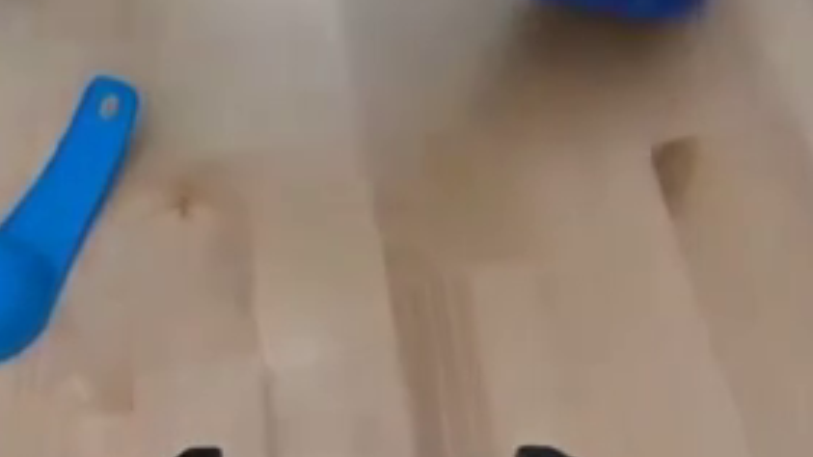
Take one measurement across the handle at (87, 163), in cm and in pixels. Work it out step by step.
Actual size: about 7.6 cm
Edges: (34, 249), (133, 89)
Size in the image = sqrt((133 - 34)^2 + (249 - 89)^2) = 188 px
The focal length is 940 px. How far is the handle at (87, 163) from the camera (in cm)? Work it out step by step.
Distance from the camera = focal length * actual size / size in the image = 940 * 7.6 / 188 = 38.0 cm
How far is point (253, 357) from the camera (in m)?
0.321
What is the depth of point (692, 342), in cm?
27.8
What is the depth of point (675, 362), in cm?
27.7
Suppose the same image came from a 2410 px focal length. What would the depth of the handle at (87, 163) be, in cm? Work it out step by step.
Distance from the camera = focal length * actual size / size in the image = 2410 * 7.6 / 188 = 97.4 cm
